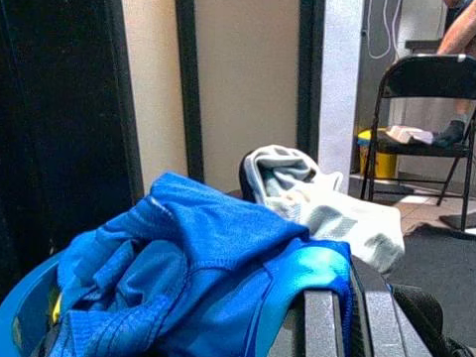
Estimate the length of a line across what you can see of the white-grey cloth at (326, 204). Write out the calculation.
Real span ≈ 17.1 cm
Edges: (245, 157), (404, 249)
Span in the image = √((404 - 245)² + (249 - 157)²) = 184 px
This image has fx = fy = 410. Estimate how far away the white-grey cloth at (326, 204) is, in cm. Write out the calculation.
Depth = focal length · real span / span in the image = 410 · 17.1 / 184 = 38.1 cm
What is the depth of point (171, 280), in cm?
28.5
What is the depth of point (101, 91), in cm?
43.0
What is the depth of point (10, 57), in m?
0.35
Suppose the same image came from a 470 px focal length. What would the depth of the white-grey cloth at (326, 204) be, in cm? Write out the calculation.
Depth = focal length · real span / span in the image = 470 · 17.1 / 184 = 43.7 cm
